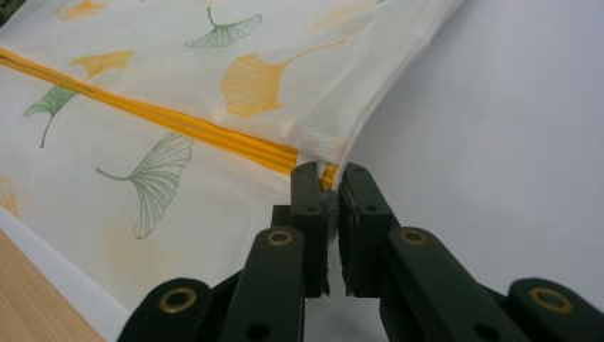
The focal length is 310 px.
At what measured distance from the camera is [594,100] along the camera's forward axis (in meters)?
0.144

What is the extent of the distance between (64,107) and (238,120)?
0.149 m

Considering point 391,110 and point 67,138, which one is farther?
point 67,138

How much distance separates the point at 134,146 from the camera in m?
0.189

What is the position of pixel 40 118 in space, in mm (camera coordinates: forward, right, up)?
(226, -192, 38)

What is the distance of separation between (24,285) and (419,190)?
0.217 m

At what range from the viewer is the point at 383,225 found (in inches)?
2.91

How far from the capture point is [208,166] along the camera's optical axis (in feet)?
0.555

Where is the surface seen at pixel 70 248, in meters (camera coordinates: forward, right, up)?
(0.173, -0.130, -0.044)

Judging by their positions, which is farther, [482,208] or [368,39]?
[368,39]

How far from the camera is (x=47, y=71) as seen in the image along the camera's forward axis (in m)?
0.250

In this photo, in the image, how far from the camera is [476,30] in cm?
17.3

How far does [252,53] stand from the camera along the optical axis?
0.649ft

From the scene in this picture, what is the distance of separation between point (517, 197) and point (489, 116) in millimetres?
42

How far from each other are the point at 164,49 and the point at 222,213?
14.4 cm

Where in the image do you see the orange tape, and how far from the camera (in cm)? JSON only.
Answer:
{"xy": [215, 138], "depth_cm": 17.4}

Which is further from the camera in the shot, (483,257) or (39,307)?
(39,307)

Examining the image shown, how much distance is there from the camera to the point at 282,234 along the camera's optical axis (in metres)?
0.072
